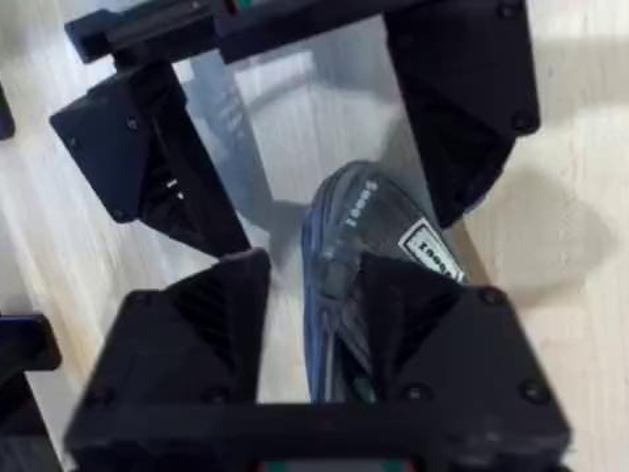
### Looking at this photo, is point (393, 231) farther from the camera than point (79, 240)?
No.

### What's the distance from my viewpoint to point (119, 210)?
20.6 centimeters.

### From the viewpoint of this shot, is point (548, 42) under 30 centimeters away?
Yes.

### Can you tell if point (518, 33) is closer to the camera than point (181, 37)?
Yes.

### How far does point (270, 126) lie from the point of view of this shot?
27.4 centimeters.

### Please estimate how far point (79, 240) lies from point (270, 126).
16.0 centimeters.

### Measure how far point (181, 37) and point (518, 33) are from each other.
11.0 centimeters.

